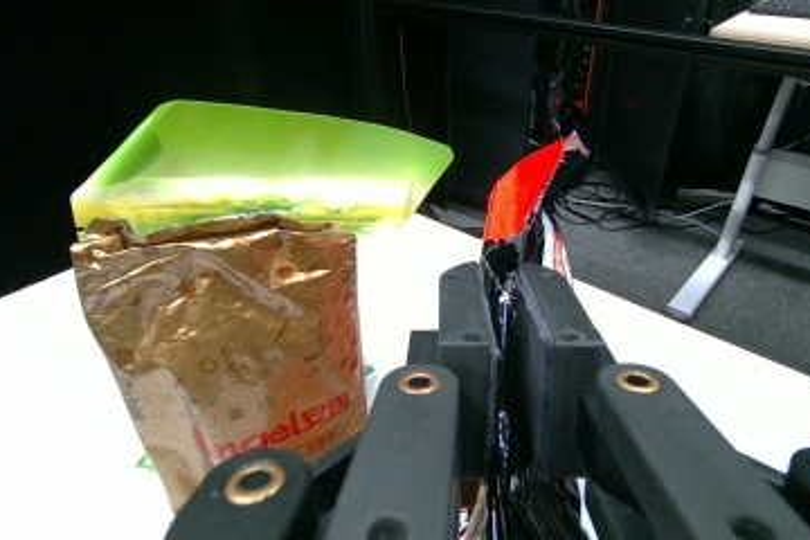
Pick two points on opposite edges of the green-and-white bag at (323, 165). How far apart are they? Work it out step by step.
Actual size ≈ 14.8 cm
Edges: (99, 168), (448, 164)
Size in pixels = √((448 - 99)² + (168 - 164)²) = 349 px
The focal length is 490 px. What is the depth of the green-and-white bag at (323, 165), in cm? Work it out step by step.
Depth = focal length · actual size / size in pixels = 490 · 14.8 / 349 = 20.8 cm
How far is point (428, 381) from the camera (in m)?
0.070
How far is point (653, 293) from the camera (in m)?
1.460
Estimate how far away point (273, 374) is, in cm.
17.4
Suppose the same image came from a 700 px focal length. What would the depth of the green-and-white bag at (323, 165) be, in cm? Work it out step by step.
Depth = focal length · actual size / size in pixels = 700 · 14.8 / 349 = 29.7 cm
